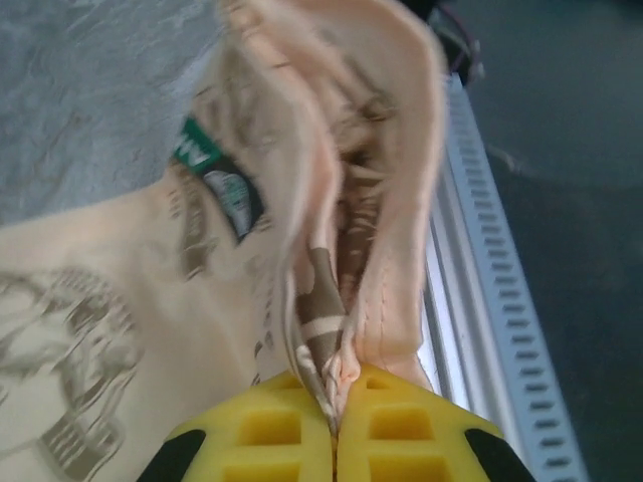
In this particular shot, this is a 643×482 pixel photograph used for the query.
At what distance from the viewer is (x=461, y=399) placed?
24.4 centimetres

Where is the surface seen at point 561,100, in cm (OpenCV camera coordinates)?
(24.9, -15.0, 41.5)

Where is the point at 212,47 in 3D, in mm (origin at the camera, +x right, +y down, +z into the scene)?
(-96, -164, 331)

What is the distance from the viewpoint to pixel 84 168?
0.836ft

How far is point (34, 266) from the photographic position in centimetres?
20.8

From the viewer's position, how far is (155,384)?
0.189 meters

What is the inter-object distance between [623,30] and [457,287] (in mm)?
498

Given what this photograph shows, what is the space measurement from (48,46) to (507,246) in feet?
1.250

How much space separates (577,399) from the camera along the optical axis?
0.263 meters

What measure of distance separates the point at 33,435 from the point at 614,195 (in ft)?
1.512

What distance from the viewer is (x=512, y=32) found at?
0.454 metres

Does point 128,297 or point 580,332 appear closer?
point 128,297

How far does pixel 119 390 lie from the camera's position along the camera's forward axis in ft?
0.604

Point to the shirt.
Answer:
[332,251]

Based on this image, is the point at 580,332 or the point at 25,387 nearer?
the point at 25,387

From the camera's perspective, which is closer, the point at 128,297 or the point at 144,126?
the point at 128,297

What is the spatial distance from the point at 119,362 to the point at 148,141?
15.6 cm

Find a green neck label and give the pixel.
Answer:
(216,176)

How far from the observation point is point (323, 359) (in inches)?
2.89
